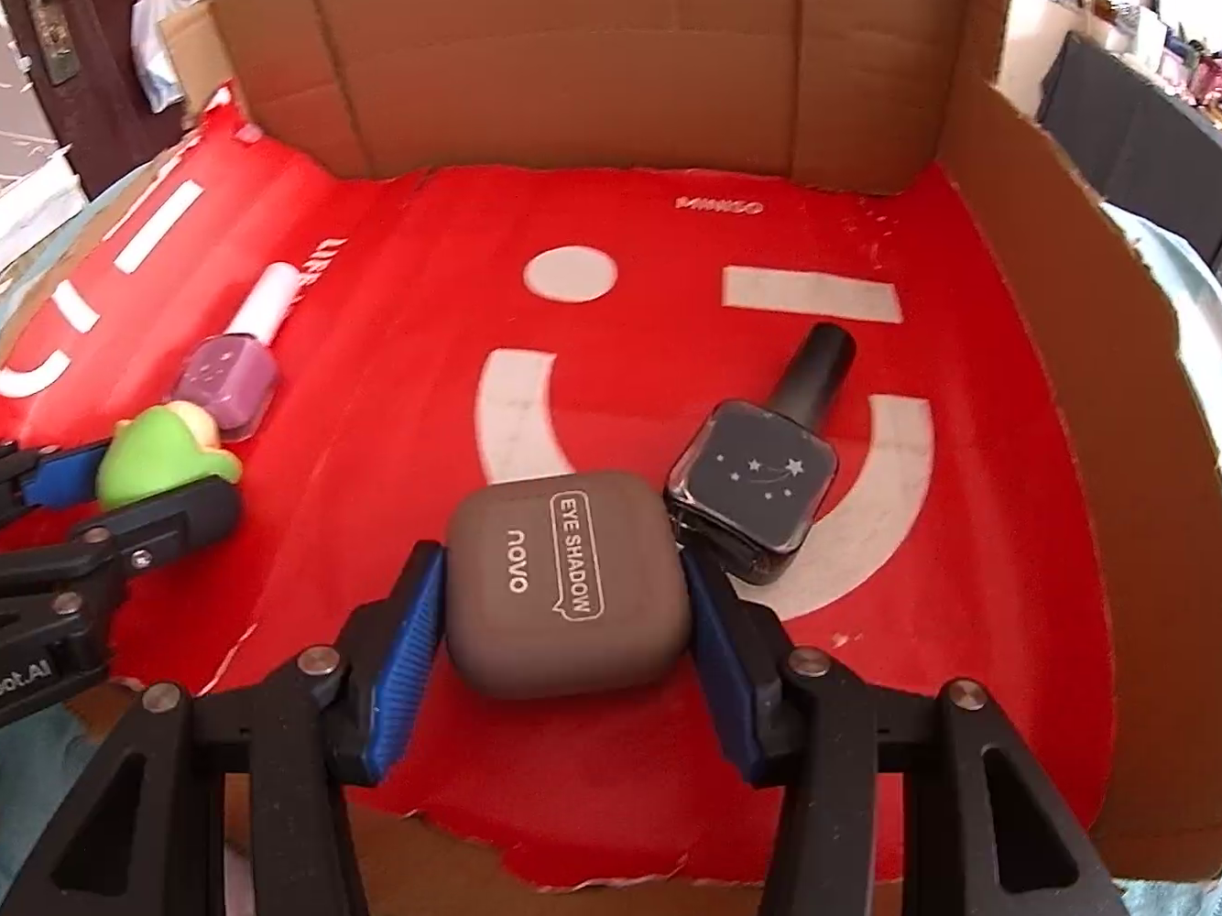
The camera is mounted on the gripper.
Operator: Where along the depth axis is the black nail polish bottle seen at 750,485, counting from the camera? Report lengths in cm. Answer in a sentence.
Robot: Seen from the camera, the black nail polish bottle seen at 750,485 lies at a depth of 11.8 cm.
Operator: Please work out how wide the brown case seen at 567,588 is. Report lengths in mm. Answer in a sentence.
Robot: In reality, the brown case seen at 567,588 is 46 mm wide.
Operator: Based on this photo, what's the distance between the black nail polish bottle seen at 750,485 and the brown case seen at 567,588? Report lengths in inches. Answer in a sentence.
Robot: The black nail polish bottle seen at 750,485 and the brown case seen at 567,588 are 1.8 in apart.
